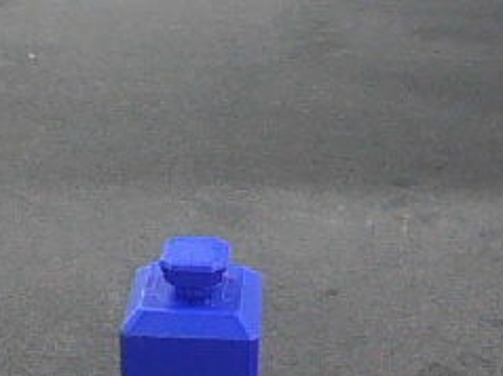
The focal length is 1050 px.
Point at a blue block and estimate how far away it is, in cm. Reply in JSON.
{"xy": [193, 317], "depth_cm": 33.6}
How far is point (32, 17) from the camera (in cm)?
97.3
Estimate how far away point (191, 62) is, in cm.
85.5
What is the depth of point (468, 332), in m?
0.474
